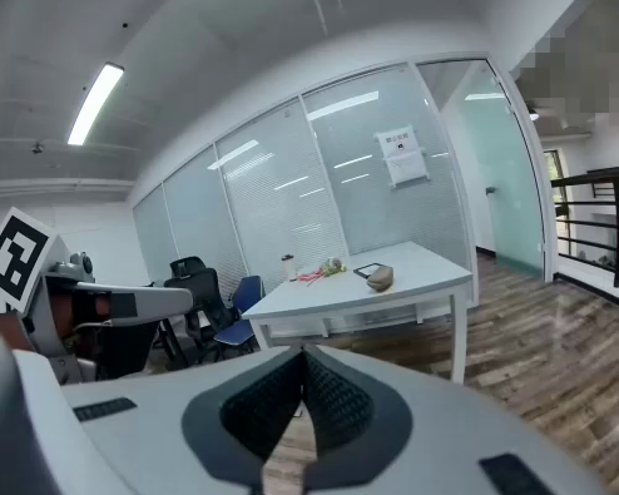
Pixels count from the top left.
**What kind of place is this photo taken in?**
It is an indoor office-like space with glass partitions and a wood-look floor.

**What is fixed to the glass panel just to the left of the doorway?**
It is a white paper sign with dark printing on it.

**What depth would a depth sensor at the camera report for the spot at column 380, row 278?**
Maybe 69 centimetres.

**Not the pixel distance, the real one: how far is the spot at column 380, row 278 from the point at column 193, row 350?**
roughly 258 centimetres

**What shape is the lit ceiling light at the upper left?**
A long, thin rectangle

